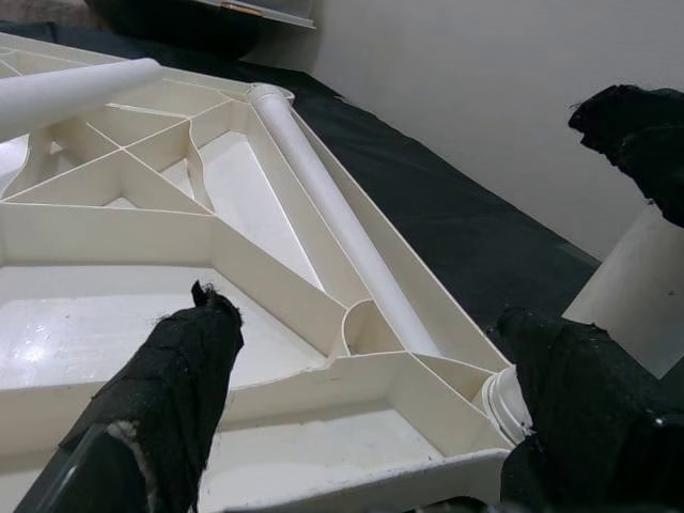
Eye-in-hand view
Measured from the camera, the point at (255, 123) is 45.7 cm away.
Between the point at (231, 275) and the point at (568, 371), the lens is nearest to the point at (568, 371).
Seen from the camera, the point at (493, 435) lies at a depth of 19.0 cm.
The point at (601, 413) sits 7.0 cm from the camera.
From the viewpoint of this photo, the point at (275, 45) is 85.9 cm away.
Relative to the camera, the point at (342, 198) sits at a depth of 35.5 cm.
